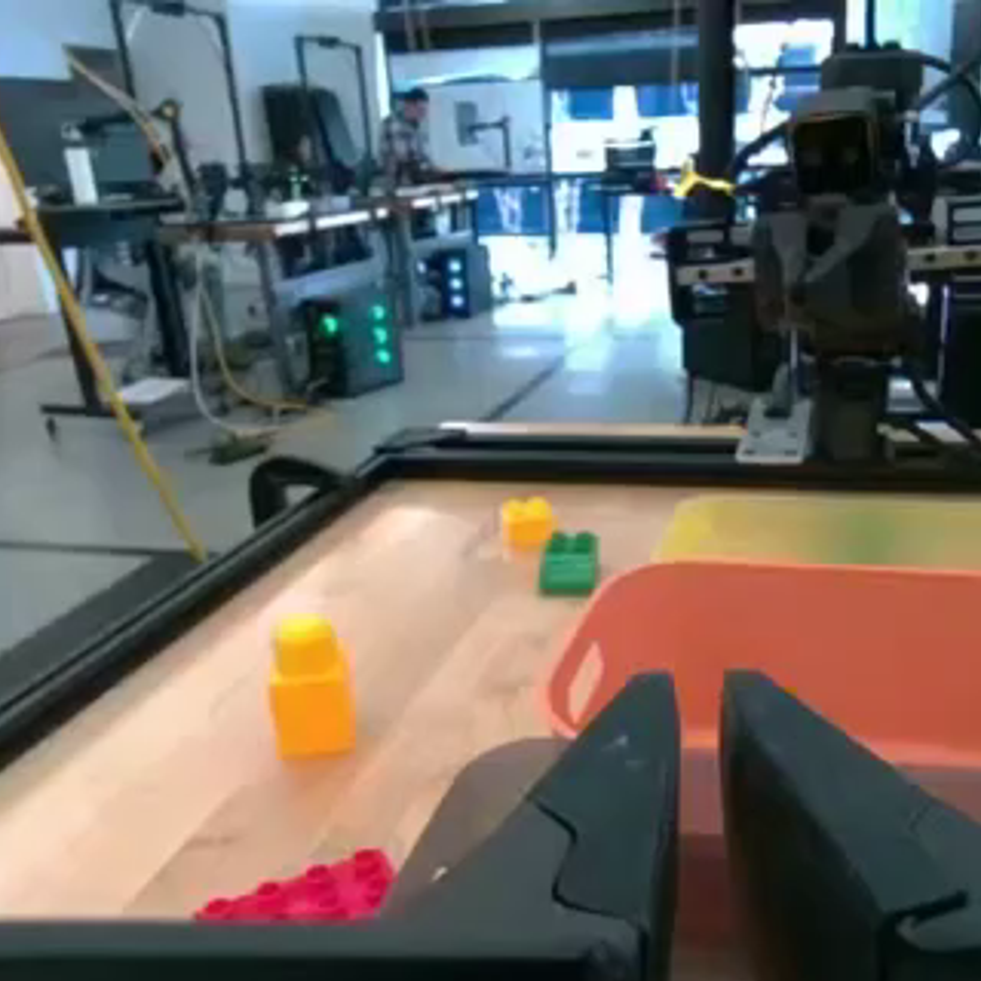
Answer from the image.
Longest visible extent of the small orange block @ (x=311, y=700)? 2.4 inches
